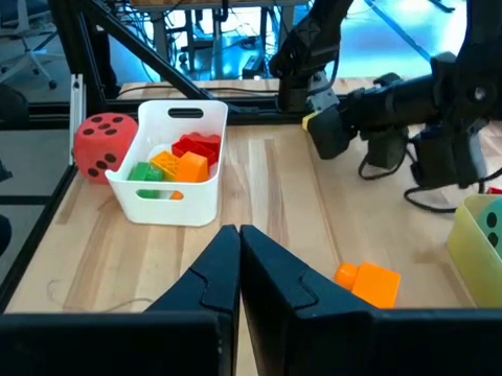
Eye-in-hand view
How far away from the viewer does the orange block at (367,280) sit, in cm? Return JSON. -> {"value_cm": 33.7}
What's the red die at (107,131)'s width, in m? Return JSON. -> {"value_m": 0.074}
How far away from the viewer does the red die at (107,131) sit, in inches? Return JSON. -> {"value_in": 18.8}
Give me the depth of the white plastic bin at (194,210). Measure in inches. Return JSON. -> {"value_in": 16.4}
